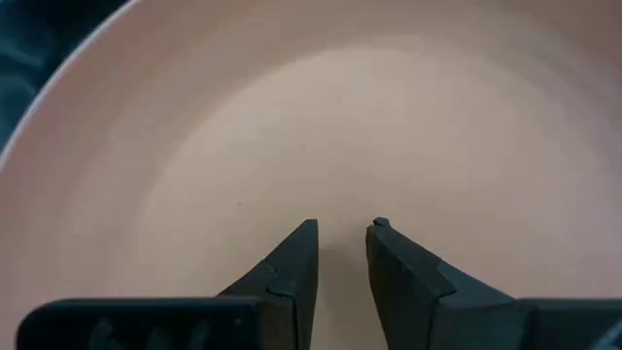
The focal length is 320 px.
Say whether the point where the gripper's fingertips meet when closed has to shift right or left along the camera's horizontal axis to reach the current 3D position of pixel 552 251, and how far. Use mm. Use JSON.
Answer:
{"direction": "right", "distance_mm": 72}

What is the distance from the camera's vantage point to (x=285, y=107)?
12.3 cm

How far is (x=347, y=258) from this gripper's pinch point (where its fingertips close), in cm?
1.3

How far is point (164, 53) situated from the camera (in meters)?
0.118

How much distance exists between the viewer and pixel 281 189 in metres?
0.121

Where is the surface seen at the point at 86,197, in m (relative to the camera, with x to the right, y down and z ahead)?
(-0.086, 0.007, 0.119)

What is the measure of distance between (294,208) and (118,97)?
0.080 metres

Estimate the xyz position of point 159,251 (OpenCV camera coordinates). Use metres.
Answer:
(-0.057, 0.027, 0.117)

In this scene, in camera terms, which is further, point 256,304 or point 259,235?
point 259,235

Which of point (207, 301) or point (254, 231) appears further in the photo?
point (254, 231)

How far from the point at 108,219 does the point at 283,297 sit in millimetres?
96

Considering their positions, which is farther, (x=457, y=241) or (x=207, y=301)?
(x=457, y=241)

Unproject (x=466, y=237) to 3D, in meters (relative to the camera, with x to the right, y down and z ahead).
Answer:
(0.055, 0.022, 0.113)

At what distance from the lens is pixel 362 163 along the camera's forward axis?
12.0cm

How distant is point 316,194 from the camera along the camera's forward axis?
0.395 feet

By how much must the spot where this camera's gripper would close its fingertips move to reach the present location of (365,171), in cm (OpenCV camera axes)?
(1.0, -2.2, 1.0)

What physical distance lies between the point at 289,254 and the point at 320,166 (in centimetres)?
5.2

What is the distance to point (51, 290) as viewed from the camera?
11.1 cm

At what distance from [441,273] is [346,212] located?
0.179 feet

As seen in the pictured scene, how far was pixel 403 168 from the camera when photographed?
0.118m

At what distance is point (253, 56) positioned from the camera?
120 mm

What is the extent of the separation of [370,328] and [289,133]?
7.8 cm

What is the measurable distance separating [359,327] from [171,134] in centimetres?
10.2

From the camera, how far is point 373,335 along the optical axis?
0.114 m
